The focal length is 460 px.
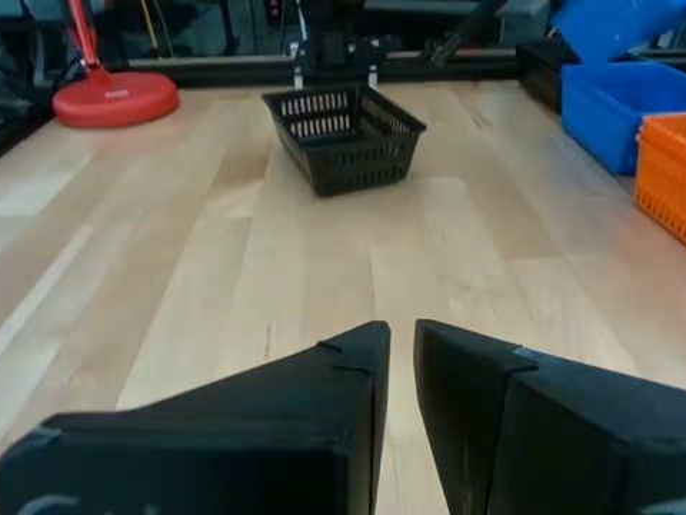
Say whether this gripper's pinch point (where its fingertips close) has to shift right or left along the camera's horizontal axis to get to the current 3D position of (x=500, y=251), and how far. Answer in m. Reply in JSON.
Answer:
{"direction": "right", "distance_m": 0.106}

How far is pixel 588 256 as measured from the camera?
0.337 metres

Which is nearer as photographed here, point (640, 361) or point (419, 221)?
point (640, 361)

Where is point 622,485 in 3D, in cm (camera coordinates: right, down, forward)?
(2.2, 1.8, 3.5)

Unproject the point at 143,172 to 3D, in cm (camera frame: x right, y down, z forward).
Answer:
(-19.7, -8.4, 46.4)

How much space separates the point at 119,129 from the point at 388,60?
0.387m

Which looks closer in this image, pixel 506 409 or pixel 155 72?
pixel 506 409

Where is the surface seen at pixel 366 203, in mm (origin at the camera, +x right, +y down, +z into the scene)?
(21, -47, 406)

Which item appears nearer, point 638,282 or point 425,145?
point 638,282

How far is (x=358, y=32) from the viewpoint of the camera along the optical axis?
2.118ft

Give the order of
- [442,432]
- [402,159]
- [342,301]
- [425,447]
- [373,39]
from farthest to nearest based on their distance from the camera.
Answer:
[373,39] → [402,159] → [342,301] → [425,447] → [442,432]

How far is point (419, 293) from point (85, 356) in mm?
209

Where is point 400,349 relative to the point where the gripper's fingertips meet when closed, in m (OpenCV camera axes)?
(0.020, 0.035, 0.164)

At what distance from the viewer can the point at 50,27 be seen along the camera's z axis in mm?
1542

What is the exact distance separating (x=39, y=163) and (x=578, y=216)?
0.526 meters

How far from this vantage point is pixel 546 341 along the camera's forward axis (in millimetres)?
273

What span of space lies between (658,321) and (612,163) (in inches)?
8.26

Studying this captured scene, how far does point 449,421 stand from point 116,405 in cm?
22.4

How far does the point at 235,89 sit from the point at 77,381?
1.704 feet

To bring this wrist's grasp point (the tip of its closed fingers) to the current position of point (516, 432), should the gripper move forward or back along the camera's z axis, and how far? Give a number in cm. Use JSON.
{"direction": "back", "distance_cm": 5.3}

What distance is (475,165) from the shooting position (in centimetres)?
46.3

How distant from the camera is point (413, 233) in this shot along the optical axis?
36.8 cm

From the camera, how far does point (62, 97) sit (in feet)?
1.873

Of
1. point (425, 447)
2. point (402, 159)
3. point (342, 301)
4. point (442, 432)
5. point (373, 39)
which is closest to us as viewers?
point (442, 432)

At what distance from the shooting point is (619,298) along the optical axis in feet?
0.987

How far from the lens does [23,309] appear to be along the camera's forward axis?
309 millimetres

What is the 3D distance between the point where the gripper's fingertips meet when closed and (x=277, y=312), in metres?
0.201
